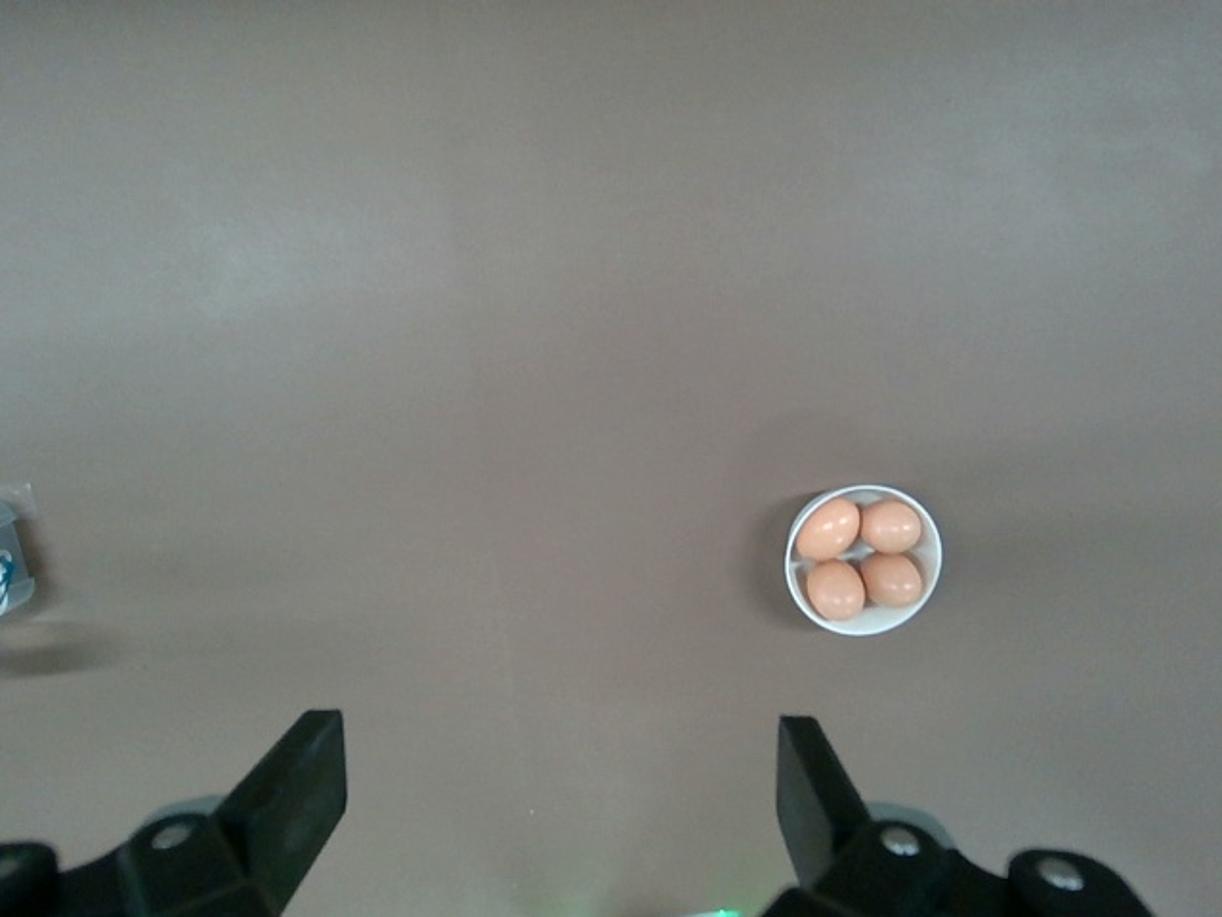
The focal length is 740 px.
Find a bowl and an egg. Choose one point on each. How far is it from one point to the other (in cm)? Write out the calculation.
Bowl: at (875, 619), depth ≈ 57.7 cm
Egg: at (833, 524), depth ≈ 55.4 cm
Gap across the image ≈ 8.7 cm
Depth gap = 57.7 − 55.4 = 2.3 cm
Straight-line distance = √(gap across the image² + depth gap²) = √(8.7² + 2.3²) = 9.0 cm
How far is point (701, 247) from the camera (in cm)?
56.0
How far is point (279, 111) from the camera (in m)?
0.546
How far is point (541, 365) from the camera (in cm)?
57.9
